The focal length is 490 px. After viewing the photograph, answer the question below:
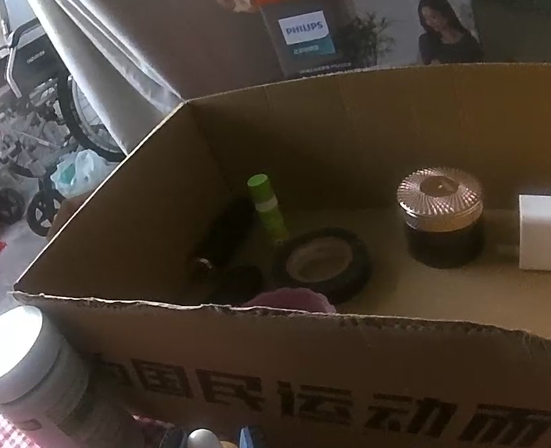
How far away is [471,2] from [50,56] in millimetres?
1302

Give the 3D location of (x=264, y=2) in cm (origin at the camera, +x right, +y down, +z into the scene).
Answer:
(-1.2, -46.2, 96.5)

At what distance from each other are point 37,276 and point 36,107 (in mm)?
1493

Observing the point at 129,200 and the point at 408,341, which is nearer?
the point at 408,341

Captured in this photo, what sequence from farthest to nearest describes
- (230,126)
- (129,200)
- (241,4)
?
(241,4)
(230,126)
(129,200)

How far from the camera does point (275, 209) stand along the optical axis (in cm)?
34.3

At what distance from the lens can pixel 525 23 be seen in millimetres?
1344

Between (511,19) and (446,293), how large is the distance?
56.34 inches

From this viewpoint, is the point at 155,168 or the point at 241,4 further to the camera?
the point at 241,4

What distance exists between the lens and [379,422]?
0.188 meters

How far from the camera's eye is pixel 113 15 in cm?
111.5

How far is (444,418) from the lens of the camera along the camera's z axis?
0.170 m

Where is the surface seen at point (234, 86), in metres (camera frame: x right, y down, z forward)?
(-0.112, -0.405, 1.427)

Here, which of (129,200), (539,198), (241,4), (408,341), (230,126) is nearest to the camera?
(408,341)

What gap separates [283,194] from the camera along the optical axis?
1.322 feet

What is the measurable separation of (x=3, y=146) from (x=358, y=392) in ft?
5.176

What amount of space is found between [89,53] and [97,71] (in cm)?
5.6

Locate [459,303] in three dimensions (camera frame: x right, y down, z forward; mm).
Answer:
(111, 44, 284)

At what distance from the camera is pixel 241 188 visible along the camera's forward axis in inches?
16.31

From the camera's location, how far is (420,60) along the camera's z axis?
3.193ft

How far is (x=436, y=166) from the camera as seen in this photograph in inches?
13.38

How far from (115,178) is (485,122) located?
0.242m
